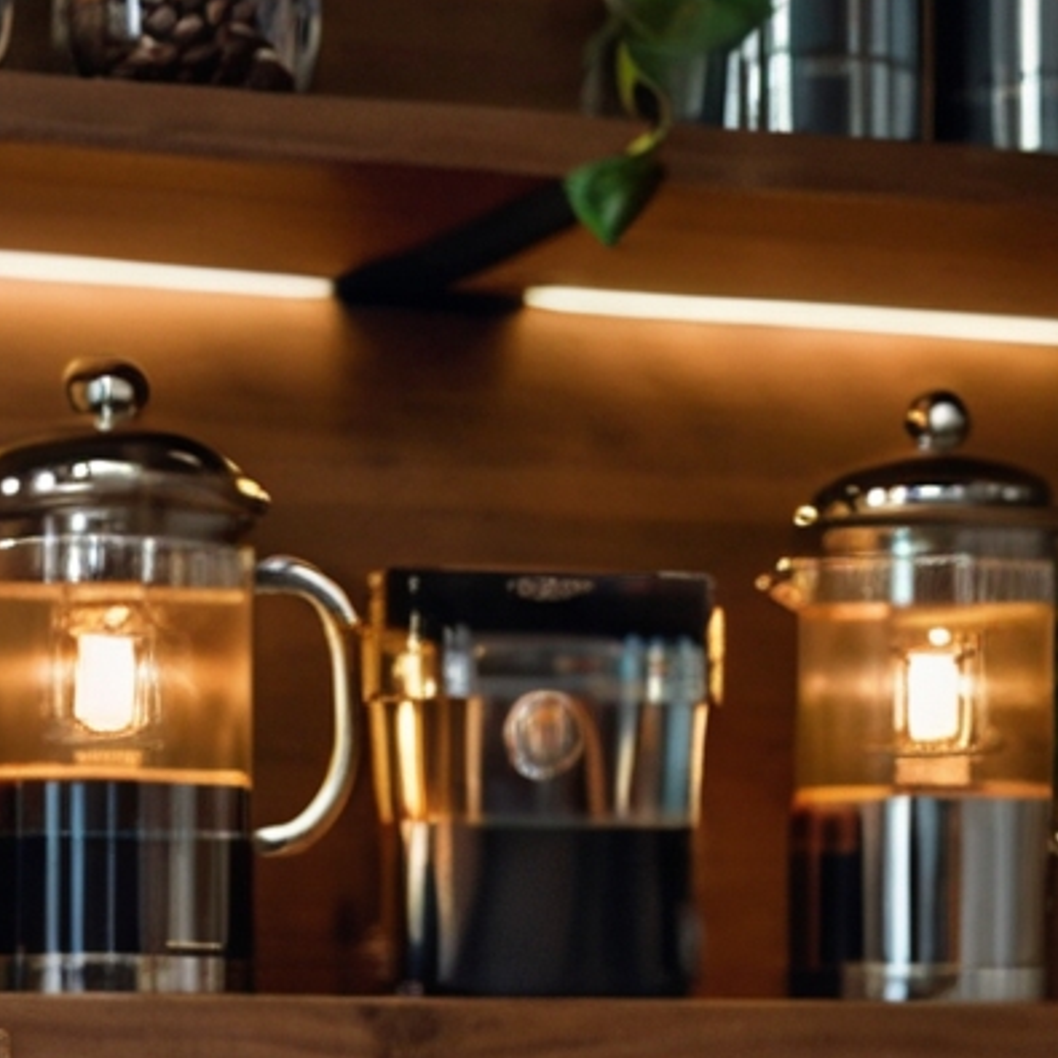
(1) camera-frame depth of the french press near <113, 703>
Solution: 186cm
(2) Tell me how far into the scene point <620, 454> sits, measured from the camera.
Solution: 208cm
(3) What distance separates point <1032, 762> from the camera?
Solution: 195cm
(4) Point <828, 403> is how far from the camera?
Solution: 211cm
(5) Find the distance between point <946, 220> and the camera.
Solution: 193cm
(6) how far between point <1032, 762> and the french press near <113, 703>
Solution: 35cm
